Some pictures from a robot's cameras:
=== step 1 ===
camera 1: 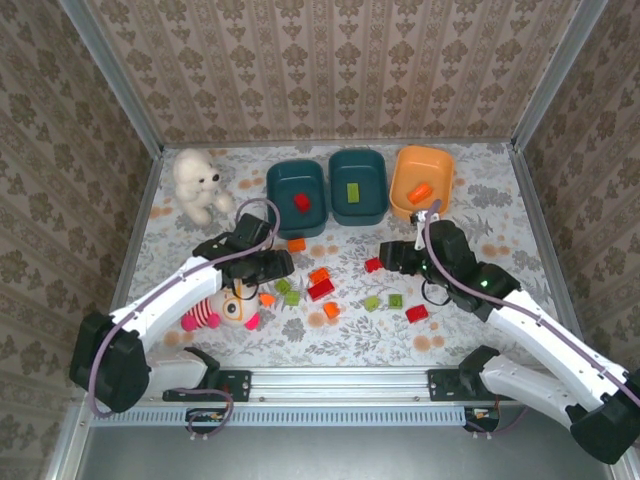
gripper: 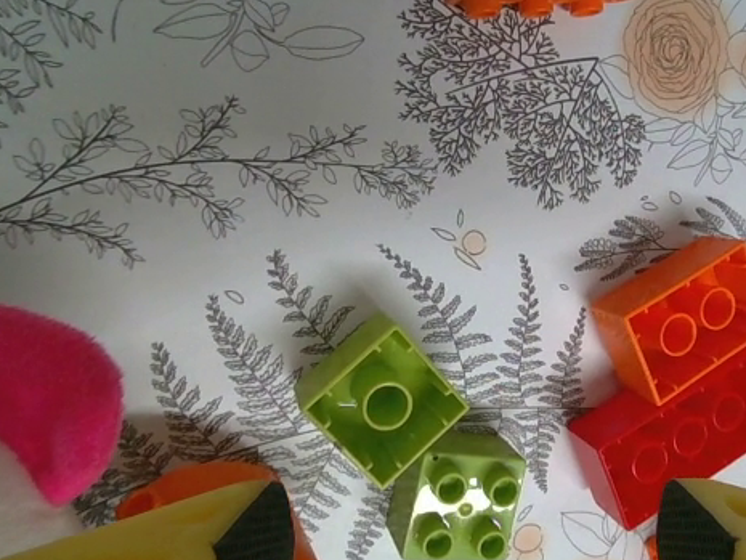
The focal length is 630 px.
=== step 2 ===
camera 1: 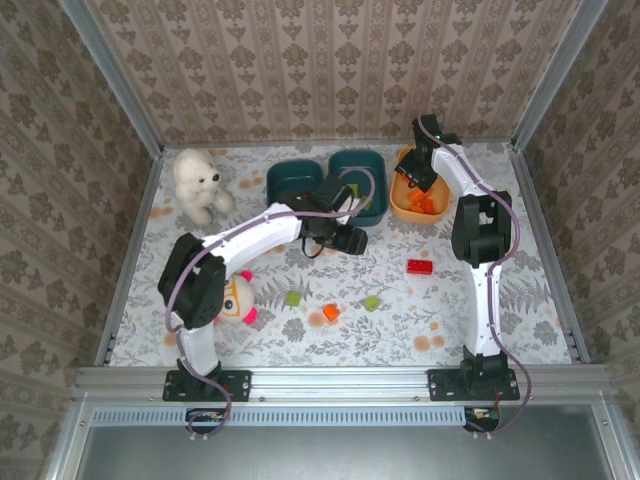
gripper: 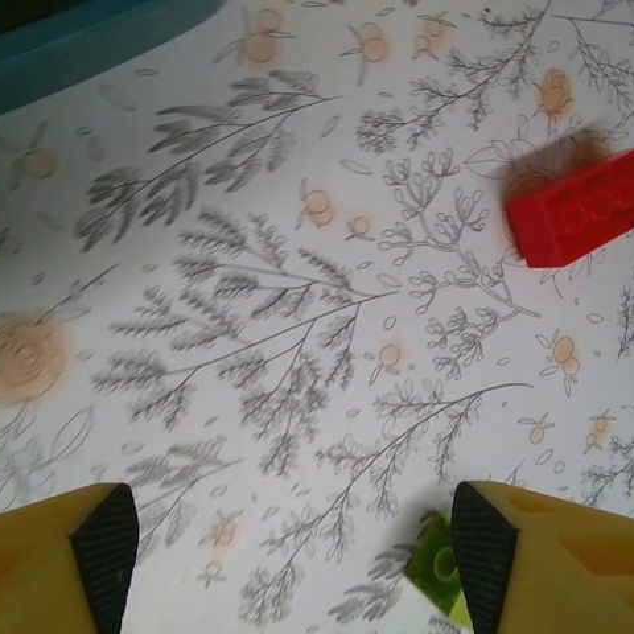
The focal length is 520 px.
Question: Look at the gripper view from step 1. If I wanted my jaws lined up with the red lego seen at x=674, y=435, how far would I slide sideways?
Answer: Right: 6.4 centimetres.

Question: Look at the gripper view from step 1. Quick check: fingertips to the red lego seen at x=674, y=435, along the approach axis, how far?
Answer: 8.4 centimetres.

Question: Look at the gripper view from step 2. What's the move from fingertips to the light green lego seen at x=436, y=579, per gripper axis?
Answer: Right: 6.1 centimetres, then down: 11.8 centimetres, then forward: 7.4 centimetres.

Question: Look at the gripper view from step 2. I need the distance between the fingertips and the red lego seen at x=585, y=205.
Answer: 19.3 centimetres.

